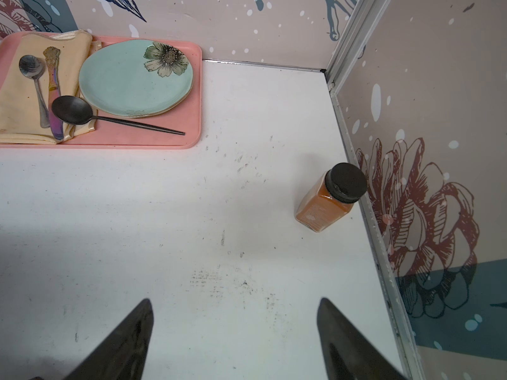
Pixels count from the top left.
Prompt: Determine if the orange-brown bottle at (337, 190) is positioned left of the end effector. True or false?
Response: False.

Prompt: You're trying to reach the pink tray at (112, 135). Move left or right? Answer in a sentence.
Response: The pink tray at (112, 135) is positioned to the gripper's left.

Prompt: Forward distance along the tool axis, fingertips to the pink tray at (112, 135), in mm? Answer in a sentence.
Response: The forward offset of the pink tray at (112, 135) from the gripper's fingertips along the approach axis is 289 mm.

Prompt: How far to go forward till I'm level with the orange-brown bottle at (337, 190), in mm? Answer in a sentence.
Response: The approach-axis offset between the TCP and the orange-brown bottle at (337, 190) is 146 mm.

